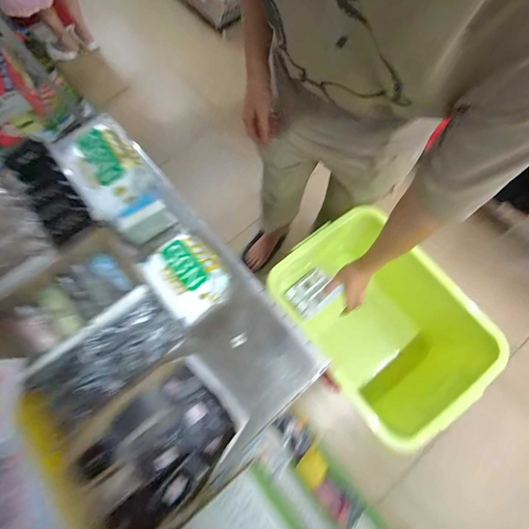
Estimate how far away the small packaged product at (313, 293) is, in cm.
94.0
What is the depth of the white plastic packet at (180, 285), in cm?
55.0
